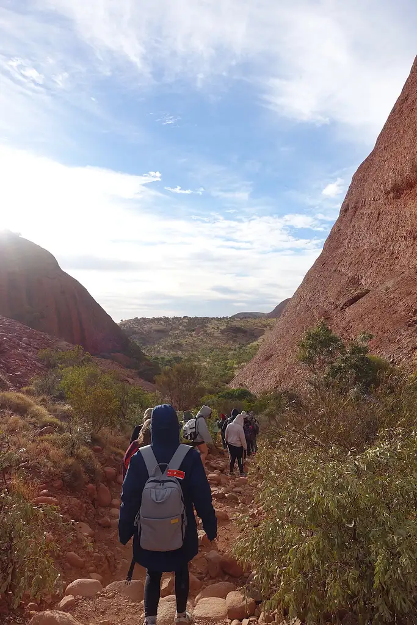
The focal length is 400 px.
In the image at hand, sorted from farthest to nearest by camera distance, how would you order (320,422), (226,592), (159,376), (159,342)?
(159,342), (159,376), (320,422), (226,592)

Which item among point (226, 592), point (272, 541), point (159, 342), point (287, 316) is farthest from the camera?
point (159, 342)

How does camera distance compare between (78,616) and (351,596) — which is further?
(78,616)

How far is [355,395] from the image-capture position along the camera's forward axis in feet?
33.3

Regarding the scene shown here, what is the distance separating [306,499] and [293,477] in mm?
338

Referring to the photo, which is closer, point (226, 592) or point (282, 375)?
point (226, 592)

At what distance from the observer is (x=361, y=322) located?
19.4m

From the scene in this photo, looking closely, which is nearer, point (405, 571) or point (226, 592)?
point (405, 571)

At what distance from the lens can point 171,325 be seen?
75562 millimetres

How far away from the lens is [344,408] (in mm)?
6957

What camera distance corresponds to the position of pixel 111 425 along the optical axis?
9.94 m

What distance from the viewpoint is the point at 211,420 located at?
14148 mm

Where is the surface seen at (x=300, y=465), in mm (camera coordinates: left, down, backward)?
(-835, 1386, -3668)

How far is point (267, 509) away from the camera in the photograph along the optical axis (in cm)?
375

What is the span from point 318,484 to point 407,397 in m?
5.73

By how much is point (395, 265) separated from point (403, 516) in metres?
19.7

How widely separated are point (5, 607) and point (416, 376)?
10459 millimetres

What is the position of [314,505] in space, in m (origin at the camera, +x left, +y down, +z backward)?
(-0.78, 1.43, -3.00)

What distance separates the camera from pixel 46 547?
3963 mm

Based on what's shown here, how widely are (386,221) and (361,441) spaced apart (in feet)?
65.3

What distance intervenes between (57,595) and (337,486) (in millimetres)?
2988

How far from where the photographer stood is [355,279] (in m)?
23.0

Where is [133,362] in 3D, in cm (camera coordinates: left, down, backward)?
(736, 493, -3966)
